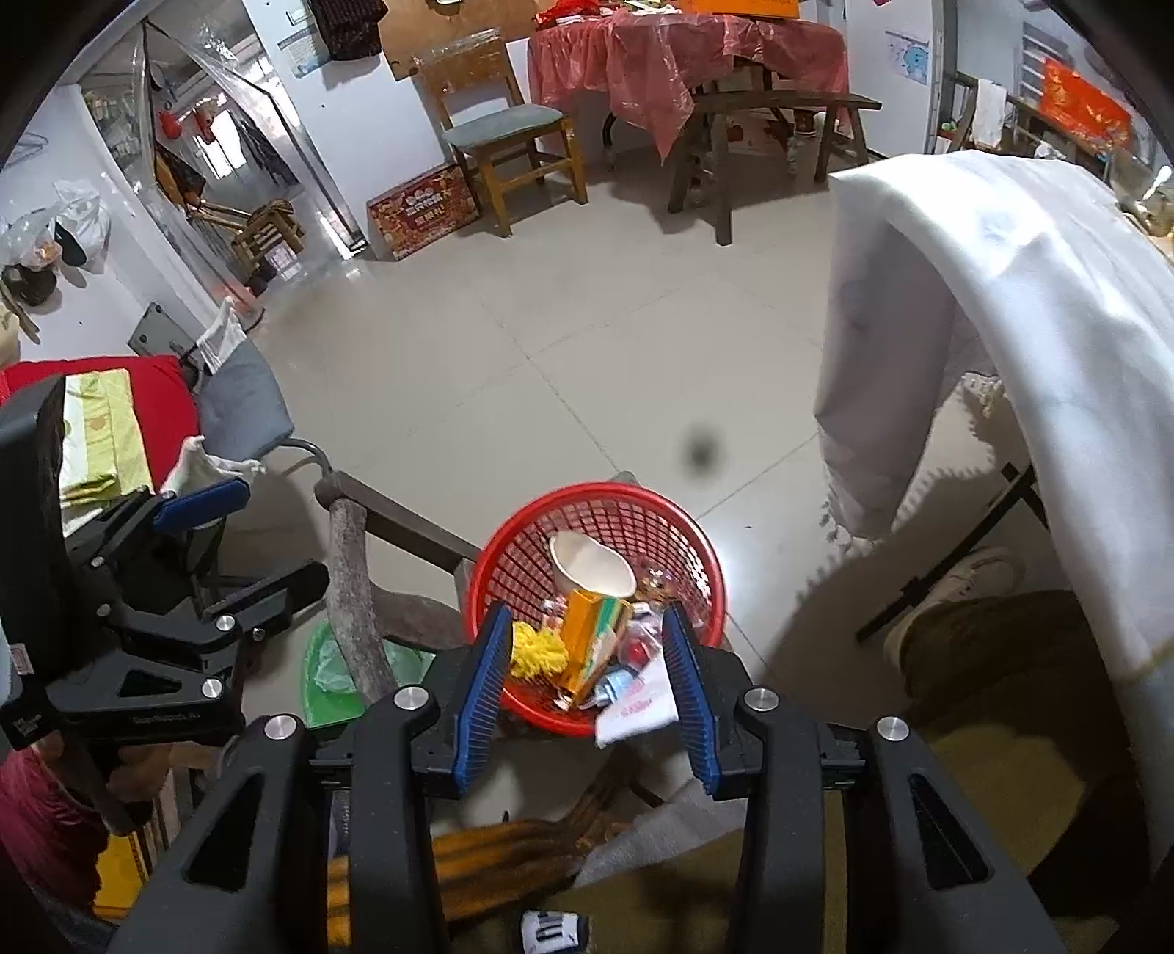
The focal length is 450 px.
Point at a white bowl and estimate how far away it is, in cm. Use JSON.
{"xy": [585, 564], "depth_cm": 41.2}
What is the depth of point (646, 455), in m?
0.901
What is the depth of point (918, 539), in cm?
70.4
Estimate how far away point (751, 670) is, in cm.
67.4
